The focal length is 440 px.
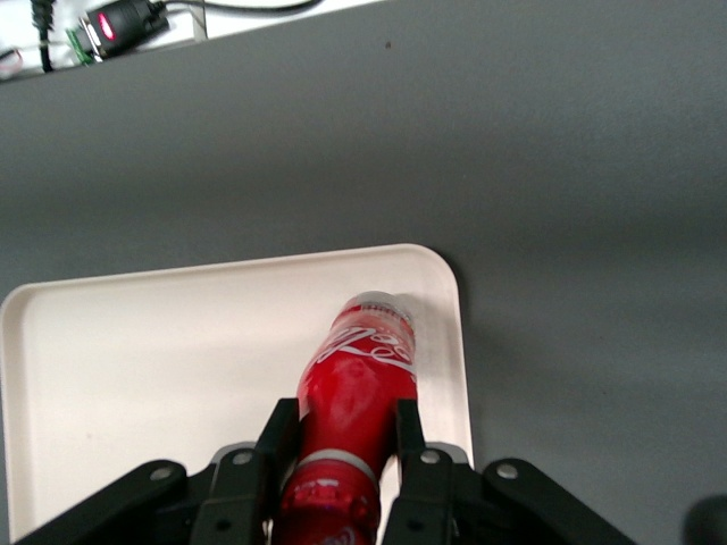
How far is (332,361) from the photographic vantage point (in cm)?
16.5

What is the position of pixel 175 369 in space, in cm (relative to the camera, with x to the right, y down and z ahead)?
(-15.0, 7.5, 33.9)

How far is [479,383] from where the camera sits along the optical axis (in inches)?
11.74

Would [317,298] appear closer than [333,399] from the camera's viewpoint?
No

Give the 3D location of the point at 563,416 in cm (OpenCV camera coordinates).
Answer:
(12.9, 9.5, 28.8)

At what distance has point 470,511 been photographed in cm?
9.6

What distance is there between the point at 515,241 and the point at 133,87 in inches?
12.63

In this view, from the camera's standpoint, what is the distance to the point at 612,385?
0.283m

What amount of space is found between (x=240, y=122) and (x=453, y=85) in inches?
6.33

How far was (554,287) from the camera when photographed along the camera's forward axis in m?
0.290

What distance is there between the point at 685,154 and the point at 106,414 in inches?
18.19

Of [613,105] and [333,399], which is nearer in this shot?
[333,399]

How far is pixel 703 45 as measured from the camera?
276 millimetres

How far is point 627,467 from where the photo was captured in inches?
11.04

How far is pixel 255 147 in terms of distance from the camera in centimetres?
33.0

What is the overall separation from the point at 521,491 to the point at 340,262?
0.235 metres

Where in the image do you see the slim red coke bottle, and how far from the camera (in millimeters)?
(352, 397), 146 millimeters

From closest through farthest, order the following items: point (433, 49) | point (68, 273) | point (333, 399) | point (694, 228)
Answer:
1. point (333, 399)
2. point (694, 228)
3. point (433, 49)
4. point (68, 273)
